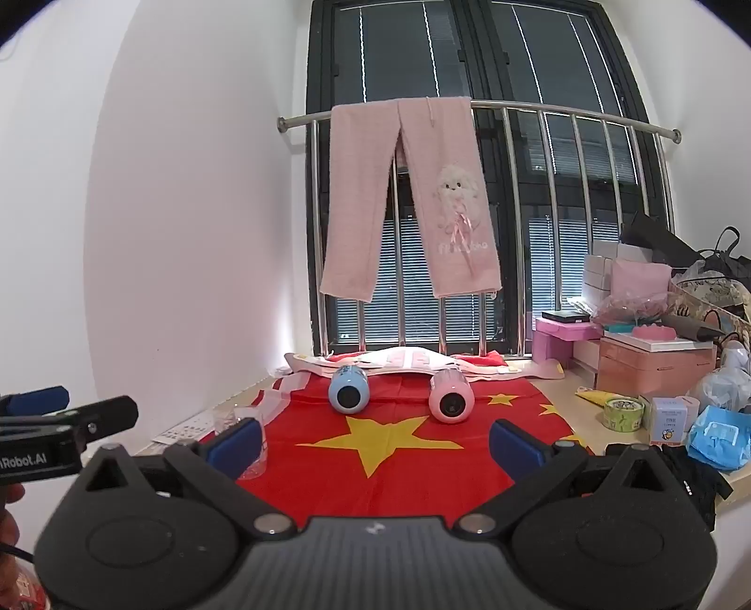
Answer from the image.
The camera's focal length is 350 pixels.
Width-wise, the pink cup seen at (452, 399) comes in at 7.7 centimeters.
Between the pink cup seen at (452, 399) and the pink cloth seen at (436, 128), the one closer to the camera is the pink cup.
